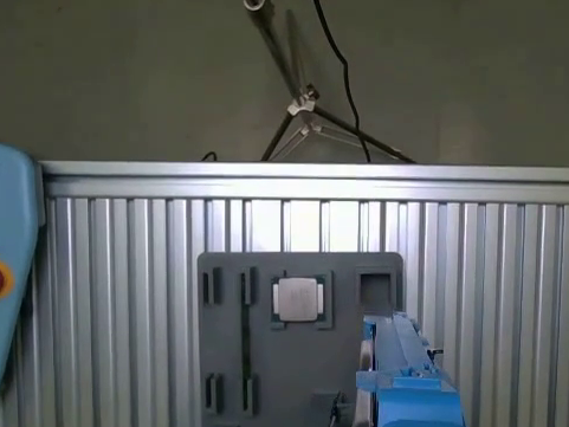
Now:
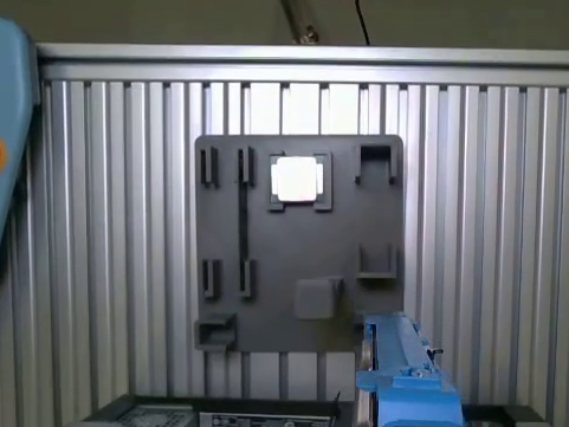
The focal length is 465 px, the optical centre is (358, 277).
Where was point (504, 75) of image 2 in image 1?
[503, 191]
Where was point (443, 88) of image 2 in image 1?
[442, 204]
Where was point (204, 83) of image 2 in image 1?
[205, 200]
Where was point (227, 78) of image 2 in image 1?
[229, 195]
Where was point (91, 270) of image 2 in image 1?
[95, 383]
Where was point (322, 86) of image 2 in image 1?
[322, 203]
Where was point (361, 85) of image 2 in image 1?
[361, 202]
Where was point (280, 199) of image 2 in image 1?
[282, 318]
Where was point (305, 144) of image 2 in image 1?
[306, 262]
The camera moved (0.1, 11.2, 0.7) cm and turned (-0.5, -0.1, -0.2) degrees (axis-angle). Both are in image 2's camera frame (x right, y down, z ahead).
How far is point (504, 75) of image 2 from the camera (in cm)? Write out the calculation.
Same point in image 1: (503, 191)
Lens distortion: small
Corrected for the turn = (503, 191) rotated by (0.5, 0.1, 0.2) degrees = (504, 187)
Disparity in y = 187 - 75 = 112 px
Pixels from centre = 187 - 277 = -90 px
Depth = (focal length * move down - pixels from centre * move ahead) / disparity = (465 * 11.2 - (-90) * 0.7) / 112 = (5208 - (-63)) / 112 = 5271 / 112 = 47.1 cm
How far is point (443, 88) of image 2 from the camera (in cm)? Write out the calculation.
Same point in image 1: (442, 204)
Lens distortion: small
Corrected for the turn = (442, 204) rotated by (0.5, 0.1, 0.2) degrees = (443, 200)
Disparity in y = 200 - 88 = 112 px
Pixels from centre = 200 - 277 = -77 px
Depth = (focal length * move down - pixels from centre * move ahead) / disparity = (465 * 11.2 - (-77) * 0.7) / 112 = (5208 - (-53.9)) / 112 = 5261.9 / 112 = 47.0 cm
